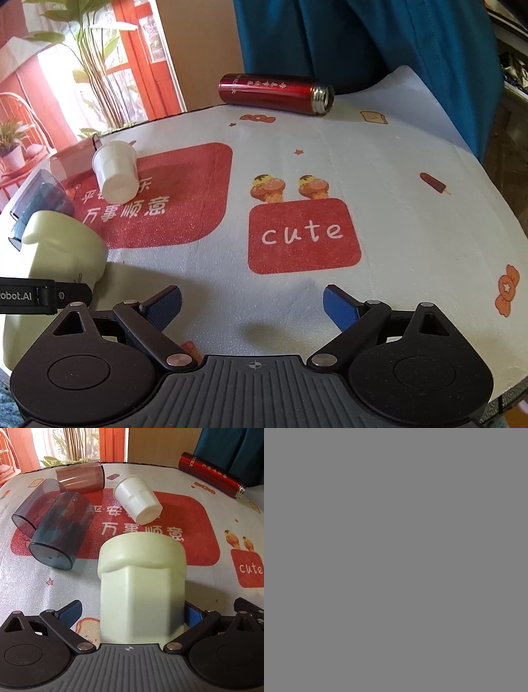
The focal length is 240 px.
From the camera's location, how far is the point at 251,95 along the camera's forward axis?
0.369m

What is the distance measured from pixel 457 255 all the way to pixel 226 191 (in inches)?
9.59

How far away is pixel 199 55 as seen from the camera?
50.2 centimetres

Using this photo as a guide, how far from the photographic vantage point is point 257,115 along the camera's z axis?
1.240ft

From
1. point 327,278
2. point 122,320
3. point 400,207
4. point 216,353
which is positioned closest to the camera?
point 122,320

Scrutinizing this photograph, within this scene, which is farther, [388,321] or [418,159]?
[418,159]

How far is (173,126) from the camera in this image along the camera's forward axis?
0.405m

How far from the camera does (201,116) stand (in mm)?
412

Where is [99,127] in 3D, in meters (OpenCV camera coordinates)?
(-0.489, -0.330, 0.632)

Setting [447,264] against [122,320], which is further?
[447,264]

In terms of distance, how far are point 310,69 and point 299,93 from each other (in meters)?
0.116

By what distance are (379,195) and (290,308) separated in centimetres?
14.7

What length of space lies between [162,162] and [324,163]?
0.723ft

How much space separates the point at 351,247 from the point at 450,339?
0.144 m

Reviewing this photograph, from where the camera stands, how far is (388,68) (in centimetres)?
33.9

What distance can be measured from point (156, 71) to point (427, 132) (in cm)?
66.2

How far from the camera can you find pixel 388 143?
0.923ft

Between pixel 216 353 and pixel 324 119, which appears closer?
pixel 216 353

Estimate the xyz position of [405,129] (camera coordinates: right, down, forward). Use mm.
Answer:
(235, -154, 300)

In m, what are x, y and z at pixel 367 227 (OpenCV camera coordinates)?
(0.104, -0.002, 0.204)

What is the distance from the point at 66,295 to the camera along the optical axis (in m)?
0.136

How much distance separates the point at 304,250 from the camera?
200mm

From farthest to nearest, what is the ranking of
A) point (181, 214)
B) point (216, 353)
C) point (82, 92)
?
point (82, 92) → point (181, 214) → point (216, 353)
